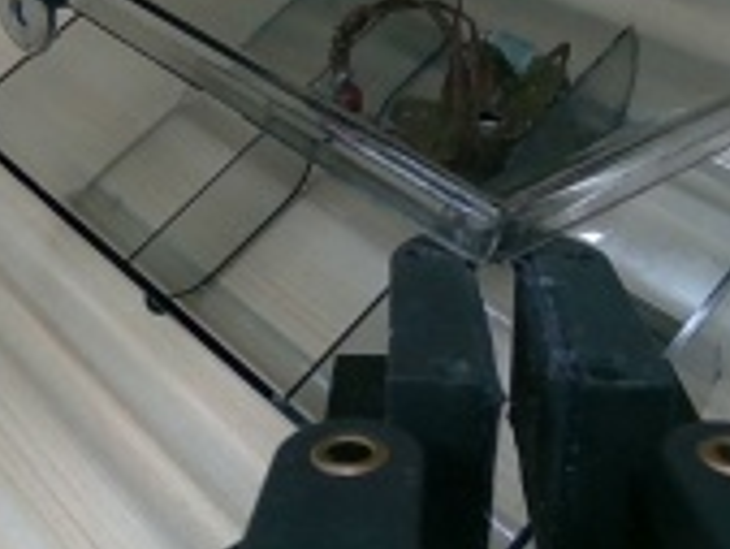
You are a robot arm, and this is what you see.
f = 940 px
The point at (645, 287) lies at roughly 209 millimetres from the camera.
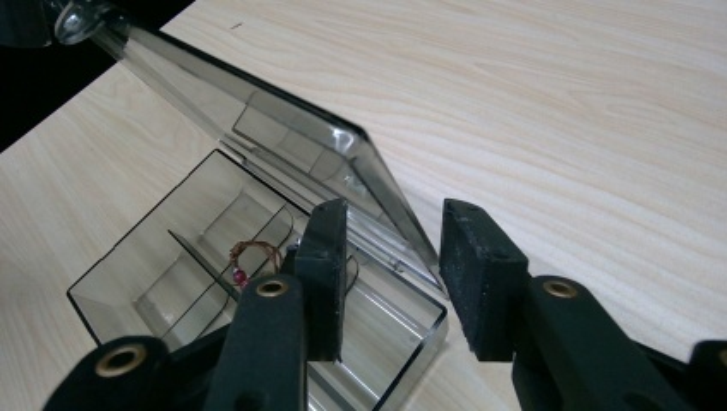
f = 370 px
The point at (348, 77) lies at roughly 320 millimetres from the camera.
